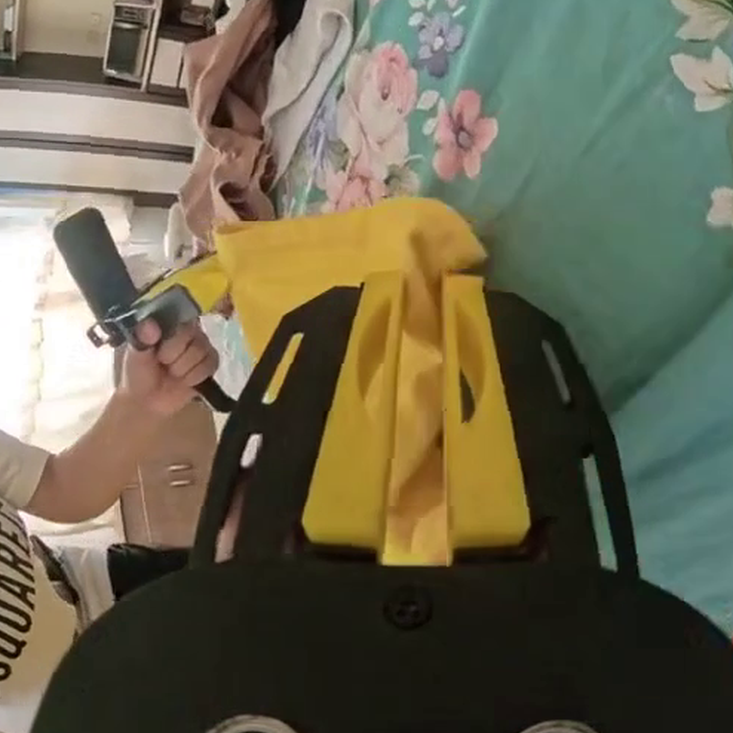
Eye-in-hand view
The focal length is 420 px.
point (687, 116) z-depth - 9 cm
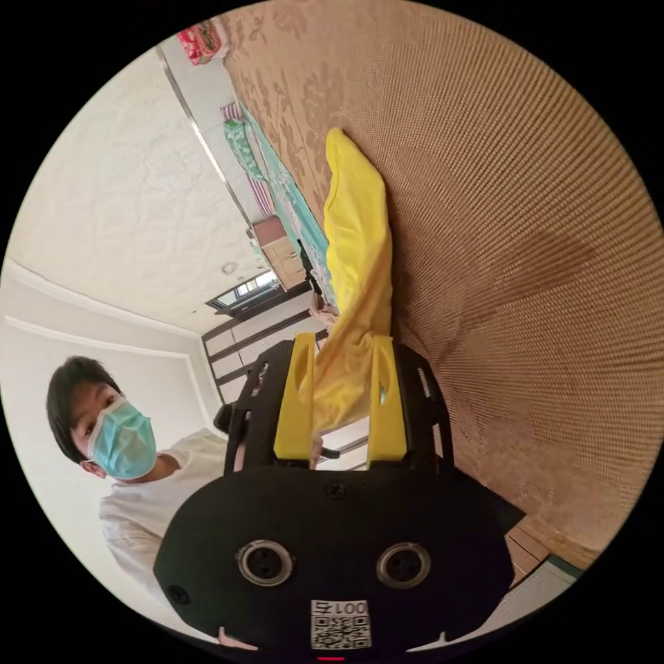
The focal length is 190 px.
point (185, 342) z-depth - 368 cm
